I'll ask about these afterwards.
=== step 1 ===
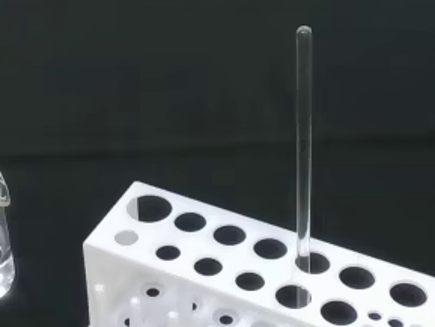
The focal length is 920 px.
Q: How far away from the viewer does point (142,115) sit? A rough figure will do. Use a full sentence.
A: From the viewpoint of this photo, point (142,115) is 85 centimeters away.
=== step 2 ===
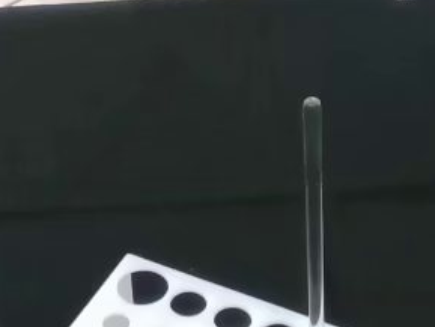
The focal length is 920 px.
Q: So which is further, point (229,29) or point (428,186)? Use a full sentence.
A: Ranking point (229,29) and point (428,186) by depth, the farther comes out as point (229,29).
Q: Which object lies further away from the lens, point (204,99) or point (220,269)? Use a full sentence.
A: Between point (204,99) and point (220,269), the more distant from the lens is point (204,99).
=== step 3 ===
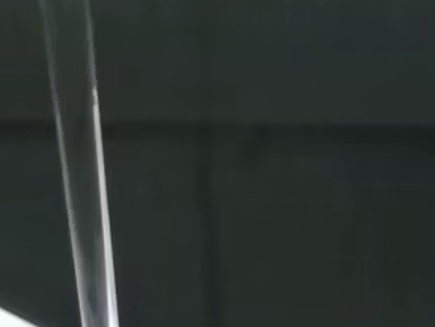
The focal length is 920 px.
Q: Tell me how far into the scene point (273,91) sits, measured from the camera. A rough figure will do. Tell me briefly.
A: From the lens, point (273,91) is about 49 centimeters away.
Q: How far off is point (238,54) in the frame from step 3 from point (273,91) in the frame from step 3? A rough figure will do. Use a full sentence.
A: The distance of point (273,91) in the frame from step 3 from point (238,54) in the frame from step 3 is about 4 centimeters.
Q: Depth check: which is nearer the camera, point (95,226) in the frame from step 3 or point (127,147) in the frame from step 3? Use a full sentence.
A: Of point (95,226) in the frame from step 3 and point (127,147) in the frame from step 3, the camera is closer to point (95,226) in the frame from step 3.
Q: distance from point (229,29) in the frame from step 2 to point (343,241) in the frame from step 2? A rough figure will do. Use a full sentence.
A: The straight-line distance between point (229,29) in the frame from step 2 and point (343,241) in the frame from step 2 is 33 centimeters.
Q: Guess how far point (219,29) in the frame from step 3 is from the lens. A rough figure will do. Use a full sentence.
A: The range from the camera to point (219,29) in the frame from step 3 is 53 centimeters.
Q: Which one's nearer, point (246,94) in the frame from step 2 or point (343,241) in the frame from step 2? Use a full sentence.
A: Of point (246,94) in the frame from step 2 and point (343,241) in the frame from step 2, the shallower in depth is point (343,241) in the frame from step 2.
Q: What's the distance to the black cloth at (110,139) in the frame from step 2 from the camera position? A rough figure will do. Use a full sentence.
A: The distance between the lens and the black cloth at (110,139) in the frame from step 2 is 81 centimeters.
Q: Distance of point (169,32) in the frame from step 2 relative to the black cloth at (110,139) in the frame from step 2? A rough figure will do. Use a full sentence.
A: The 3D distance between the black cloth at (110,139) in the frame from step 2 and point (169,32) in the frame from step 2 comes to 19 centimeters.
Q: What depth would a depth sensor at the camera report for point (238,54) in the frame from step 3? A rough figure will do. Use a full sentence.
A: The range from the camera to point (238,54) in the frame from step 3 is 51 centimeters.
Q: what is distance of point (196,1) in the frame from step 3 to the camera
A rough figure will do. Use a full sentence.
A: Measured from the camera, point (196,1) in the frame from step 3 is 55 centimeters away.
